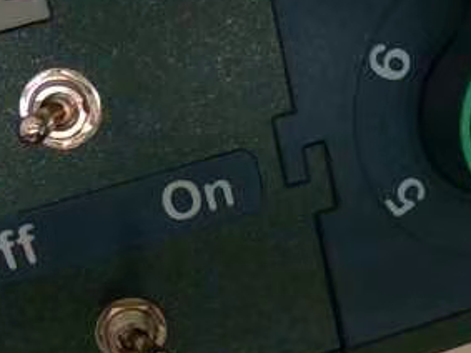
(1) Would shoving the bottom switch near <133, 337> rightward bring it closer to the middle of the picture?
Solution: Yes
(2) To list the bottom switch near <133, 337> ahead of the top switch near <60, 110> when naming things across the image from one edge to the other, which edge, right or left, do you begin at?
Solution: Right
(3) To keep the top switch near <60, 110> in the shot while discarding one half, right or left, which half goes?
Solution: Right
